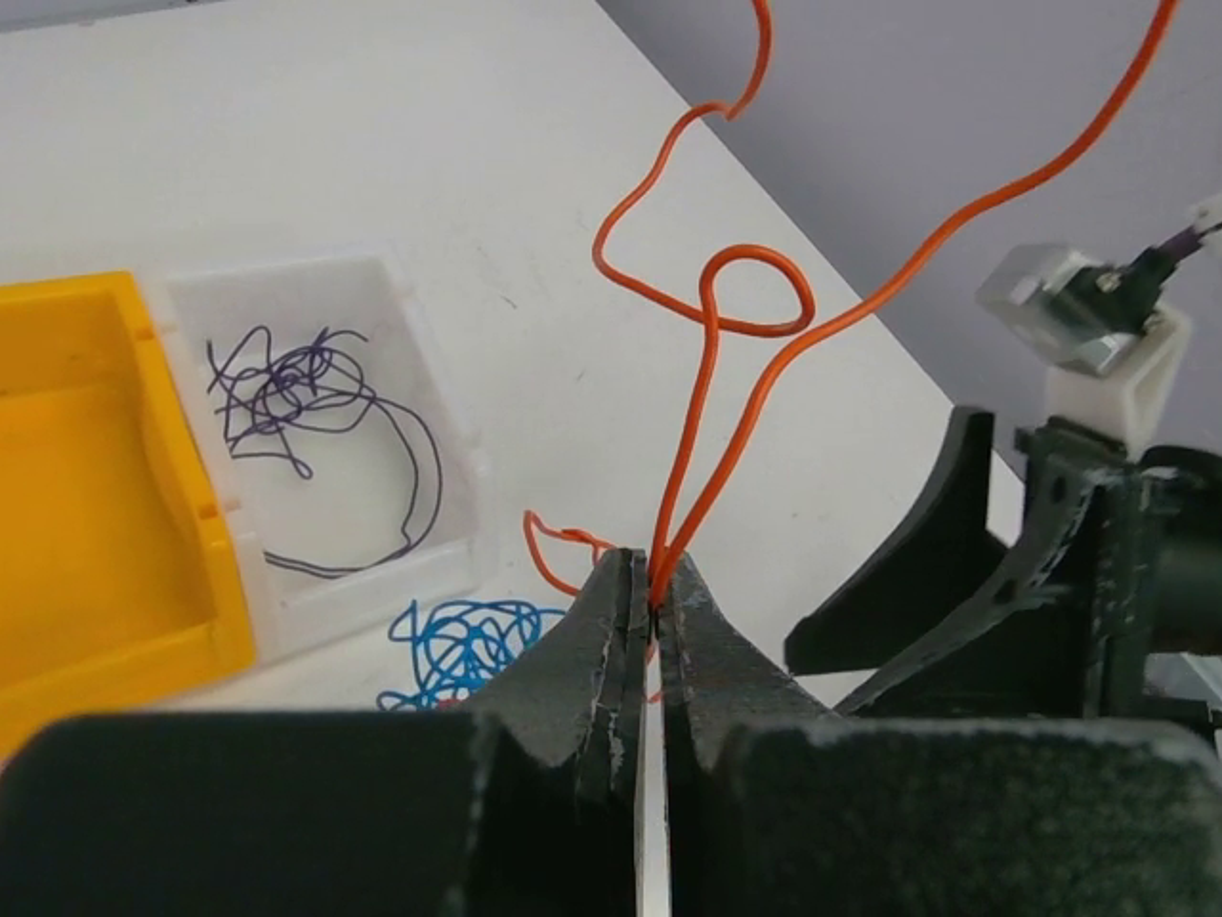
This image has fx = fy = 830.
width of the white bin at <323, 520>	11 cm
length of the white bin at <323, 520>	18 cm
camera depth of the yellow bin at <42, 587>	37 cm
